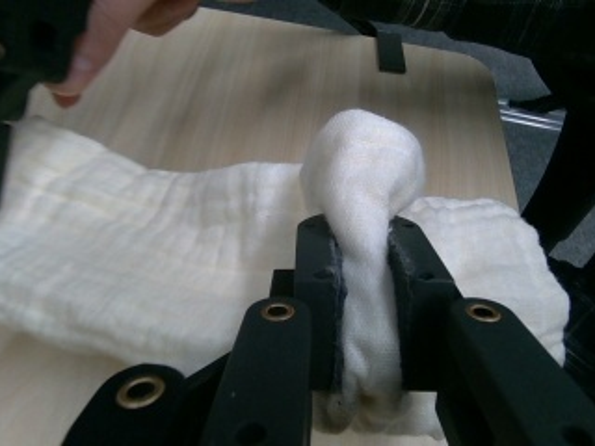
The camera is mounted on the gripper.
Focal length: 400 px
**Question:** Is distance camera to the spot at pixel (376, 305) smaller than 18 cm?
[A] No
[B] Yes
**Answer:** B

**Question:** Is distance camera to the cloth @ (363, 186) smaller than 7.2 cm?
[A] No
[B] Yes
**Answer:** A

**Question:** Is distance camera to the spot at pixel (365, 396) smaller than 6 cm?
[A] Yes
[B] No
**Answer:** B

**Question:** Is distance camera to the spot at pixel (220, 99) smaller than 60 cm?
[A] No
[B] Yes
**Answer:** B

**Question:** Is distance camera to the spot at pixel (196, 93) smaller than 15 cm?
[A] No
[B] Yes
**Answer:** A

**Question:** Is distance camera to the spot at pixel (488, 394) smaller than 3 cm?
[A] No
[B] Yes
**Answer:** A

